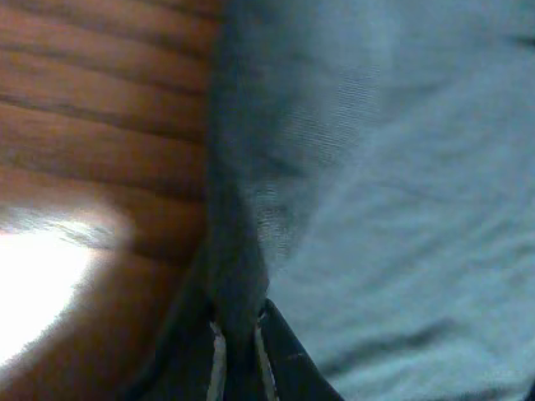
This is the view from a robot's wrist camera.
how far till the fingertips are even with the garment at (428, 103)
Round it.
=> Approximately 9 cm.
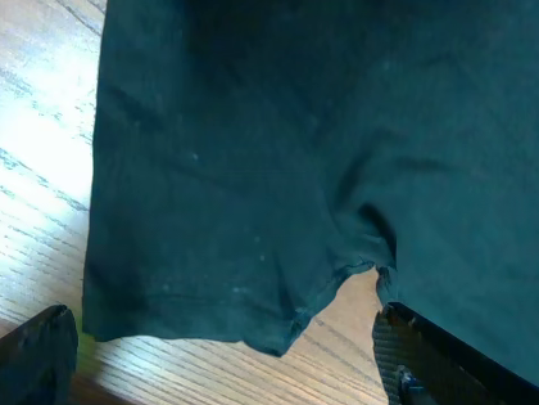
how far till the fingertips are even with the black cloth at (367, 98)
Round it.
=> Approximately 12 cm.
